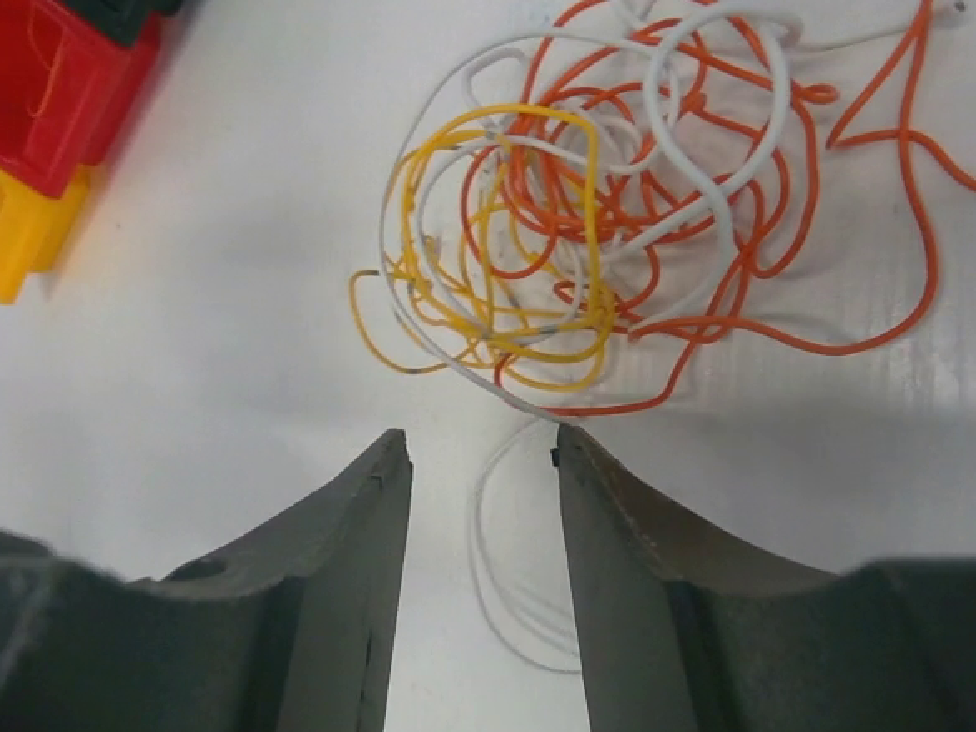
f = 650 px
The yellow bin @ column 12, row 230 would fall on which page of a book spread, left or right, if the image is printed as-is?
left
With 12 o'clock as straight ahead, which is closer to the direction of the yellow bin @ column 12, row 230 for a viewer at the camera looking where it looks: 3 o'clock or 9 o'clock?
9 o'clock
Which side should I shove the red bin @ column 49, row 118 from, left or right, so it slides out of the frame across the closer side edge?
right
